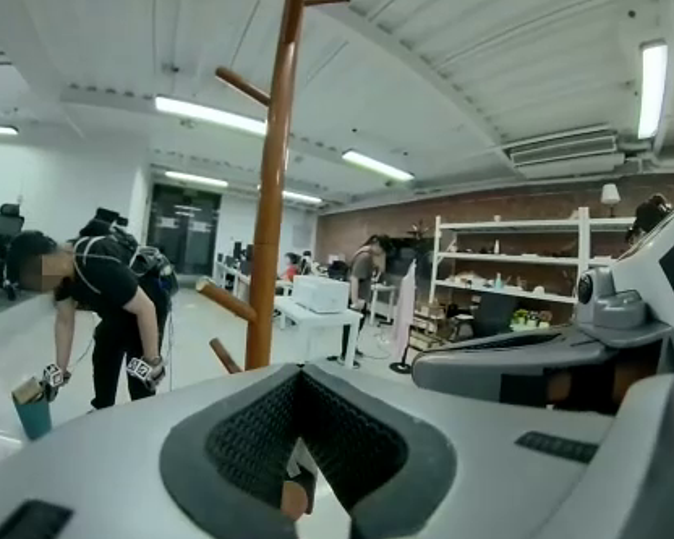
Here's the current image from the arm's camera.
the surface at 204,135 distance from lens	9.6 ft
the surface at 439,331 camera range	11.7 ft
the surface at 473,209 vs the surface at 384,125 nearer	the surface at 384,125
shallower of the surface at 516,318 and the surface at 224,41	the surface at 224,41
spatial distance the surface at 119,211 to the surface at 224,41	9.8 ft
